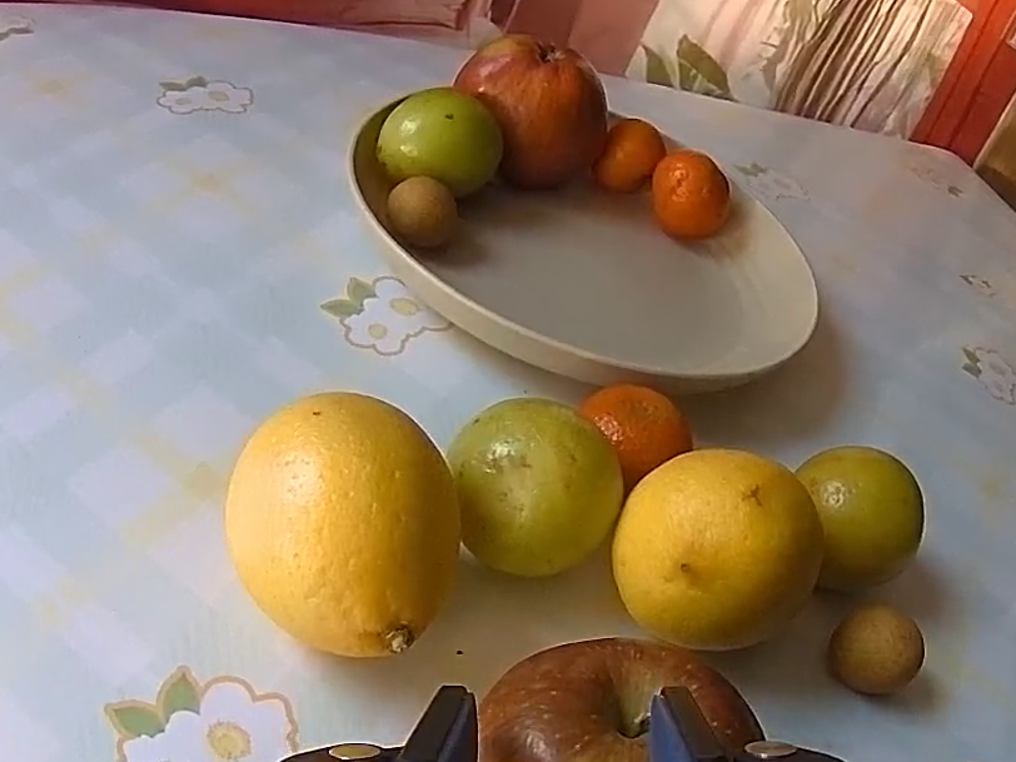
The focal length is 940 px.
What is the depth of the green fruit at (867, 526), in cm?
29.5
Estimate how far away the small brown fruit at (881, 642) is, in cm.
28.2
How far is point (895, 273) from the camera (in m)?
0.486
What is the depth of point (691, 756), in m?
0.117
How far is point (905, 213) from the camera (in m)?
0.554
